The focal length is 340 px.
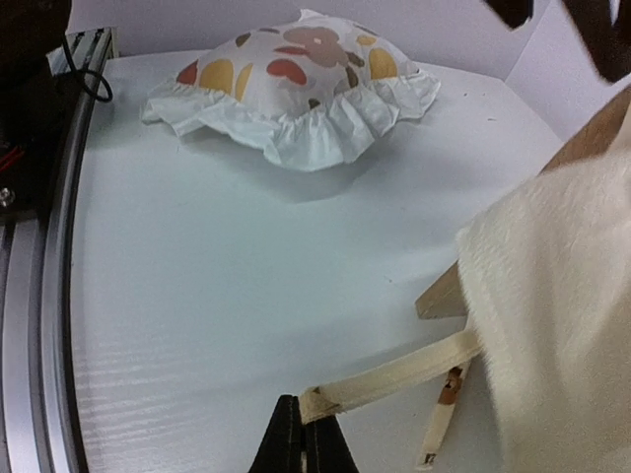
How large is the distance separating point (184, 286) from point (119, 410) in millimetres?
86

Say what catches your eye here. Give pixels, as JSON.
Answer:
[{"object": "cream tie", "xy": [394, 379]}]

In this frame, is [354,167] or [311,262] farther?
[354,167]

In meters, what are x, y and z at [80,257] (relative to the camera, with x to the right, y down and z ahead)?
(-0.154, 0.014, 0.192)

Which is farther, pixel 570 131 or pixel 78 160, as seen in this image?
pixel 570 131

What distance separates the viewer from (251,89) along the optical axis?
23.8cm

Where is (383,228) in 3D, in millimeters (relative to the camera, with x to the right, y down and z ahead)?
(58, -7, 262)

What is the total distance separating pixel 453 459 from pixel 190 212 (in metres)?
0.243

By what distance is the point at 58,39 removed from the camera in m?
0.164

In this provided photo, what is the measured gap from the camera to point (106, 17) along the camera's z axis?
1.019 feet

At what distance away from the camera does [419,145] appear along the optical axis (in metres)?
0.342

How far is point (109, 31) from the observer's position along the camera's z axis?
327mm

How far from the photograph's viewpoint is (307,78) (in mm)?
245

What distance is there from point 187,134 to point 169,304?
0.523 ft

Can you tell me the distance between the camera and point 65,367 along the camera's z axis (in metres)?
0.149

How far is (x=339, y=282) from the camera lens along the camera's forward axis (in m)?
0.225

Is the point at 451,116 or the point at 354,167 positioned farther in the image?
the point at 451,116

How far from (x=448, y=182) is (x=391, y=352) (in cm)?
19.1
